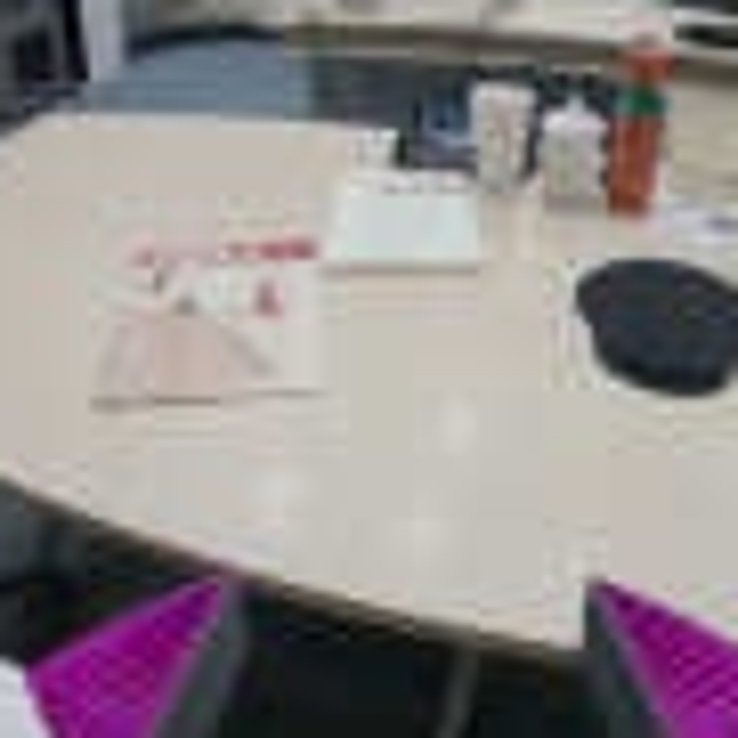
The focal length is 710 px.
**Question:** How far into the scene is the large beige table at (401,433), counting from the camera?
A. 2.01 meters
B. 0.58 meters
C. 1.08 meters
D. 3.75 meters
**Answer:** B. 0.58 meters

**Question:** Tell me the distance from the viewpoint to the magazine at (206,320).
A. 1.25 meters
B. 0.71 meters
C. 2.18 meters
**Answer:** B. 0.71 meters

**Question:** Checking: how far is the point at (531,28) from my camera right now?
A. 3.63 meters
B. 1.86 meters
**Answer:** B. 1.86 meters

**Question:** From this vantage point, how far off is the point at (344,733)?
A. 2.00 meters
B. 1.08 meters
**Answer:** B. 1.08 meters

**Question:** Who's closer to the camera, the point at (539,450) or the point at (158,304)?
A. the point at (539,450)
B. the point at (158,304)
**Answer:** A. the point at (539,450)

